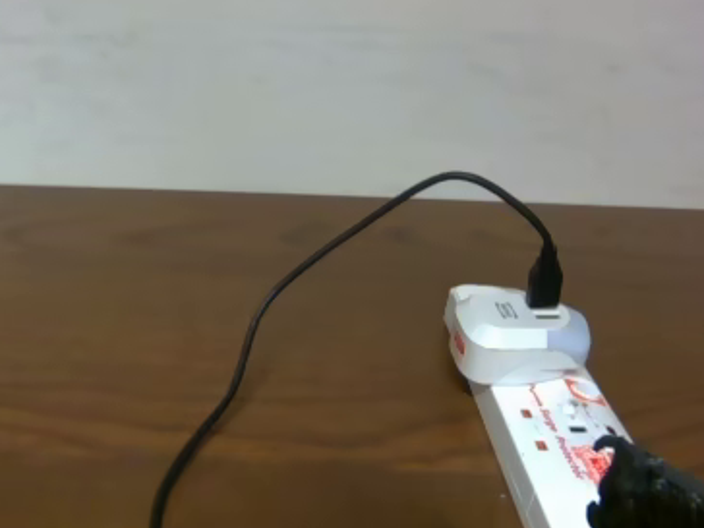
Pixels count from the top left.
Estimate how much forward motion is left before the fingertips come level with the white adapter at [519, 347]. 21.7 cm
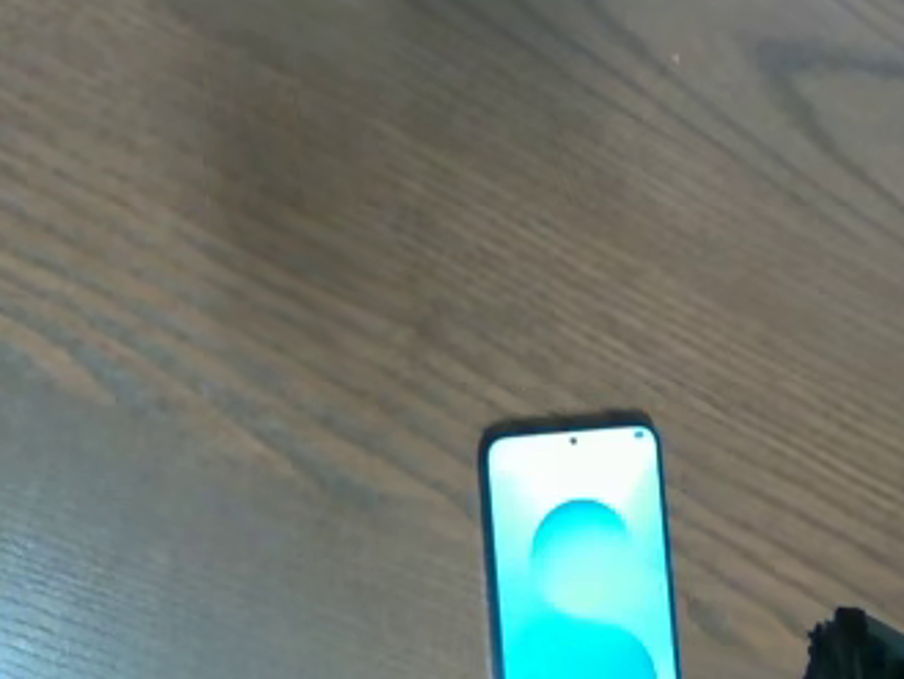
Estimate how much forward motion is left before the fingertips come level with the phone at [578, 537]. 21.1 cm
